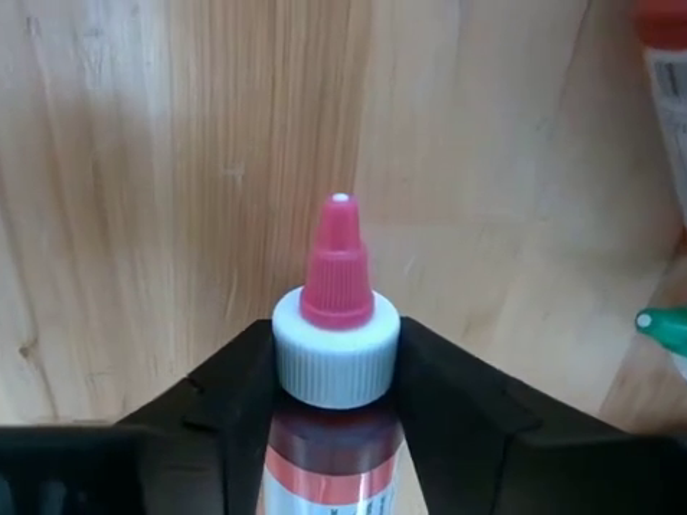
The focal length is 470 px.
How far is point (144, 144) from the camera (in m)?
0.10
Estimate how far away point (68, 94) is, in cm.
8.9
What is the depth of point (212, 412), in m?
0.06
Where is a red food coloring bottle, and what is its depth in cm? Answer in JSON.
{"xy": [326, 458], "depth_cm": 9.3}
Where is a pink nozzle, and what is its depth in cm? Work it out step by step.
Location: (336, 263)
Endpoints: (336, 194), (336, 330)
Size in pixels = 330 - 194 = 136 px
True size ≈ 2.6 cm
Distance = focal length · true size / size in pixels = 470 · 2.6 / 136 = 9.0 cm
